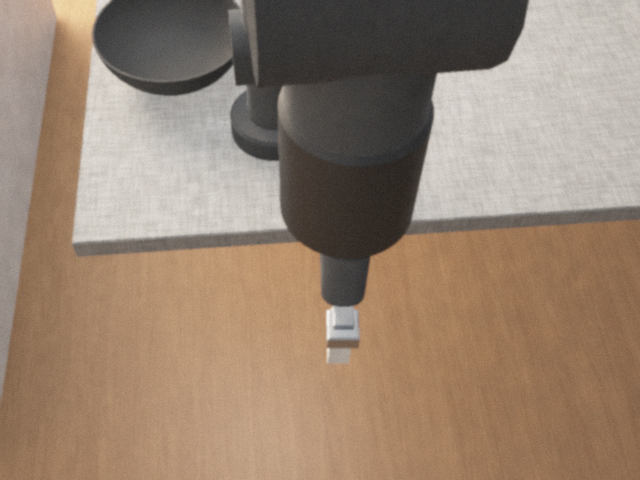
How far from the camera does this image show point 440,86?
1021mm

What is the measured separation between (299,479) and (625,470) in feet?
2.078

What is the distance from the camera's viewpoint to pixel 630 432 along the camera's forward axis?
4.947ft

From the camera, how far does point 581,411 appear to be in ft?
5.020

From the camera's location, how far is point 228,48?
1019 millimetres

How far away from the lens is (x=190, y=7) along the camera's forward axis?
3.427 feet

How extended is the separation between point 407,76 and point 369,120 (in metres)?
0.024

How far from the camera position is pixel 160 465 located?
144.3 cm

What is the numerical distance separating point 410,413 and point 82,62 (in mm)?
1297

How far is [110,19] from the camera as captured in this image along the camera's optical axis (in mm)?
1002

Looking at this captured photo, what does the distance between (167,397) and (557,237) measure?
3.147ft

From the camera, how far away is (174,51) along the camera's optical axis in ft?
3.408

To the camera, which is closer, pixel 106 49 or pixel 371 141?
pixel 371 141

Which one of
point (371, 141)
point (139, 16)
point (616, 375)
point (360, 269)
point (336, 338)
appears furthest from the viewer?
point (616, 375)

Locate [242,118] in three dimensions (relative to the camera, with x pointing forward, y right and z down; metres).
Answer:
(0.930, -0.096, -0.150)

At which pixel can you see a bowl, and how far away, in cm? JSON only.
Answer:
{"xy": [165, 43], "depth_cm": 104.5}

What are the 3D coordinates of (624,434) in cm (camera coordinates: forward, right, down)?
(150.5, 60.8, 38.9)

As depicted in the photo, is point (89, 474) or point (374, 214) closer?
point (374, 214)
